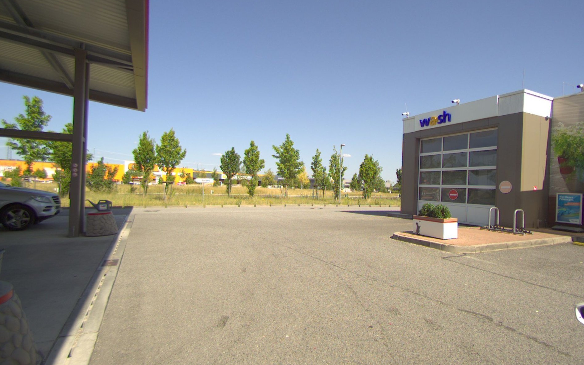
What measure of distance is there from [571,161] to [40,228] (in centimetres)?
1682

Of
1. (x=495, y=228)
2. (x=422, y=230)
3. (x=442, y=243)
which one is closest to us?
(x=442, y=243)

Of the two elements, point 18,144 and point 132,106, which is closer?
point 132,106

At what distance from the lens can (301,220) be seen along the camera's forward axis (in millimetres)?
11531

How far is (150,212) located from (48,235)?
6.07 metres

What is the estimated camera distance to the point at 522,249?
699 cm

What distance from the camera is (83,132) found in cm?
856

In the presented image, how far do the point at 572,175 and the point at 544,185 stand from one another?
822 millimetres

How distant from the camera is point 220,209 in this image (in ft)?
52.4

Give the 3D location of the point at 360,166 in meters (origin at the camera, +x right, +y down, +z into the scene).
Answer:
(7.95, -1.78, 35.43)

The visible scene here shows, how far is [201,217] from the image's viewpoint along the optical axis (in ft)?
40.6

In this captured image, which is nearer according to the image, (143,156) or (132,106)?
(132,106)

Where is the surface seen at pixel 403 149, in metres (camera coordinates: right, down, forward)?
(5.29, -1.52, 14.38)

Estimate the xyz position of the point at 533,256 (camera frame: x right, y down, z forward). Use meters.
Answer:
(5.09, 1.50, 6.40)

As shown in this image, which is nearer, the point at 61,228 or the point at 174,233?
the point at 174,233

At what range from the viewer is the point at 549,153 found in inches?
417

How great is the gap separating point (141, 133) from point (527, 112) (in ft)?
90.5

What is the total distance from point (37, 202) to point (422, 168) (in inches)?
559

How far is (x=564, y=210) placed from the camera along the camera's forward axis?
31.9ft

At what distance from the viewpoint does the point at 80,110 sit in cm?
849

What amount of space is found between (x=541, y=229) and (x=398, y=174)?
6.19 meters

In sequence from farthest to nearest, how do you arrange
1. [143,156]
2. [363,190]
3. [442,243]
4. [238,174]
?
1. [238,174]
2. [363,190]
3. [143,156]
4. [442,243]

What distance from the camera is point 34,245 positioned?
6668mm
